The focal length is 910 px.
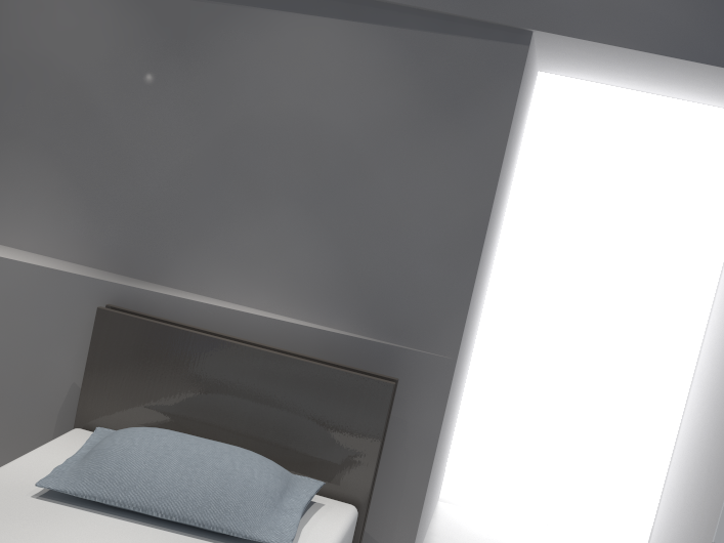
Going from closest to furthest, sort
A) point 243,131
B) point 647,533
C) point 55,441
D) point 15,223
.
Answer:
point 55,441 → point 243,131 → point 15,223 → point 647,533

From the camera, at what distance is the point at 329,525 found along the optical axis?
2.69 metres

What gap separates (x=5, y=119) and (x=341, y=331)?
4.69 ft

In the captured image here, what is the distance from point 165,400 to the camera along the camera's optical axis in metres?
3.03

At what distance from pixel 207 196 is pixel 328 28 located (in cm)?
71

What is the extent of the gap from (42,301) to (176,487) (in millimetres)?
1008

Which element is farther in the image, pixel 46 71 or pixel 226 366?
pixel 46 71

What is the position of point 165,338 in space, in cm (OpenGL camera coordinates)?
(-65, -22, -302)

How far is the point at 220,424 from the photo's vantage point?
2991 mm

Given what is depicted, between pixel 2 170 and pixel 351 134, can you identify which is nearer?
pixel 351 134

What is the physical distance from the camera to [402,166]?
9.90 ft

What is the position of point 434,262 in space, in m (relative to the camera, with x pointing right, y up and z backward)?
(0.24, 0.03, -3.03)

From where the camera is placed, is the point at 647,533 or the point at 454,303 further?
the point at 647,533

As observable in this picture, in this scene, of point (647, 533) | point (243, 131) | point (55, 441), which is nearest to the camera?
point (55, 441)

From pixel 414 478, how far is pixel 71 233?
1.50m

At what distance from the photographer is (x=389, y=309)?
10.1ft

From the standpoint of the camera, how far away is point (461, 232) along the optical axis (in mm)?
2999

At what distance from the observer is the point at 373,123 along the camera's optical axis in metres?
3.02

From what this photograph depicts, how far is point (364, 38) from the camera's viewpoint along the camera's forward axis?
3.00m

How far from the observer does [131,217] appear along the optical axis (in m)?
3.23

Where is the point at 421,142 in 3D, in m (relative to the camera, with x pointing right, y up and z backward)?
(0.20, 0.42, -3.00)

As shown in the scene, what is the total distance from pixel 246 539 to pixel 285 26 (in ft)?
5.42

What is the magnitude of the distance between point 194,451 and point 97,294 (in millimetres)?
787
